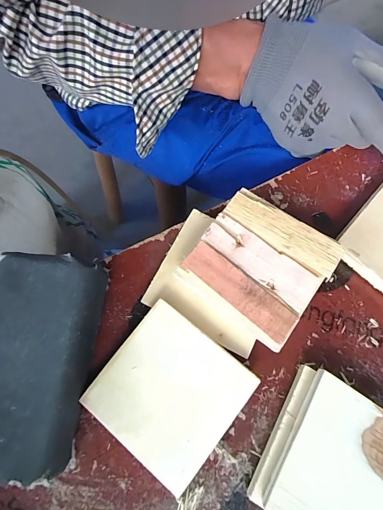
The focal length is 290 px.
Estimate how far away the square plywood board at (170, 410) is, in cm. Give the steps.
Opposite edges: (215, 342), (128, 451)
True size ≈ 9.7 cm
Apparent size = √((215 − 128)² + (451 − 342)²) = 139 px
Distance from the camera = focal length × true size ÷ apparent size = 290 × 9.7 ÷ 139 = 20.2 cm
